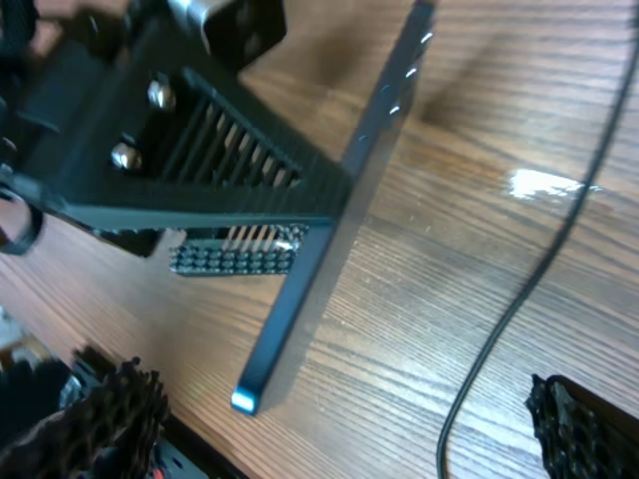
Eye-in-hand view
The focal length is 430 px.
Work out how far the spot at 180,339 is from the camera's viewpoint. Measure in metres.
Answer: 0.452 metres.
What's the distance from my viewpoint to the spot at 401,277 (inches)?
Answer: 11.7 inches.
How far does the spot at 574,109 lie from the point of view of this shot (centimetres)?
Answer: 22.1 centimetres.
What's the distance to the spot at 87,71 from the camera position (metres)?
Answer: 0.128 metres.
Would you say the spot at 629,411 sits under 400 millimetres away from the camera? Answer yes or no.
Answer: Yes.
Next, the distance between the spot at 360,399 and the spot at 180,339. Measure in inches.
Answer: 8.2 inches.
